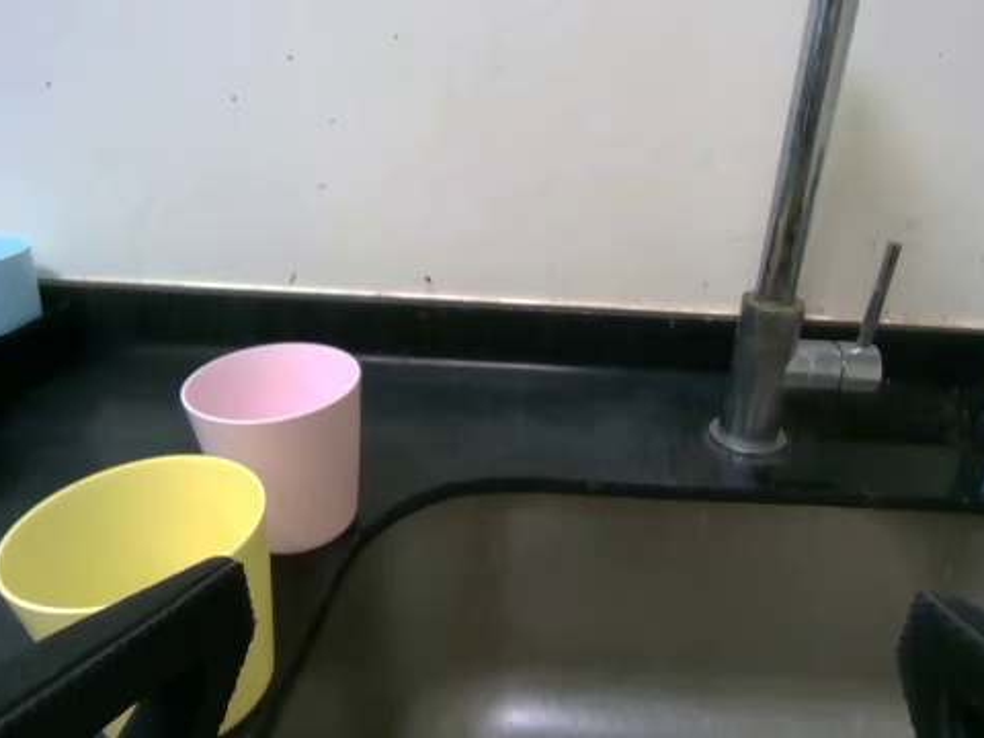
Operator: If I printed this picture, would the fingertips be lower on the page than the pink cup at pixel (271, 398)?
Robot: Yes
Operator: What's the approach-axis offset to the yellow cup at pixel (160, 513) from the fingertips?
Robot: 3.8 inches
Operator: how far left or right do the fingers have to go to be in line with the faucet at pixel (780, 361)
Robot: Right 3.7 inches
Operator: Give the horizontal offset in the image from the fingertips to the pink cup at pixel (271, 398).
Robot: Left 6.3 inches
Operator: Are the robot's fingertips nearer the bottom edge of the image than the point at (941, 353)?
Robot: Yes
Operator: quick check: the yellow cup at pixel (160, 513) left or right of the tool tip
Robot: Left
